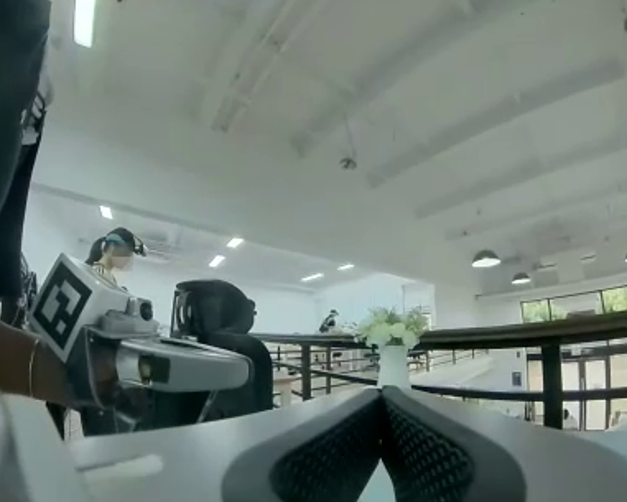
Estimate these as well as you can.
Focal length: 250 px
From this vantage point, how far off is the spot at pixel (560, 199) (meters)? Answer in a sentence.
The camera's distance to the spot at pixel (560, 199) comes out to 3.16 m.

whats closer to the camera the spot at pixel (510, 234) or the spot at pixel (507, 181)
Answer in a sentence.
Of the spot at pixel (507, 181) and the spot at pixel (510, 234), the one nearer the lens is the spot at pixel (507, 181).

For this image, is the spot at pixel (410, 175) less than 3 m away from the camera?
No.

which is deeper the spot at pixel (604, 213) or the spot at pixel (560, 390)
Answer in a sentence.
Seen from the camera, of the spot at pixel (604, 213) and the spot at pixel (560, 390) the further one is the spot at pixel (604, 213).

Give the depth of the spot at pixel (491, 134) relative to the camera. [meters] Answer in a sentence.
The spot at pixel (491, 134) is at a depth of 2.85 m.

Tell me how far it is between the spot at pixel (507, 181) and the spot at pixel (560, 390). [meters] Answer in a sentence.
From the spot at pixel (507, 181) to the spot at pixel (560, 390) it is 4.32 m.

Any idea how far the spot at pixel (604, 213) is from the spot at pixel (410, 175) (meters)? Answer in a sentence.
The spot at pixel (410, 175) lies at a distance from the spot at pixel (604, 213) of about 4.17 m.

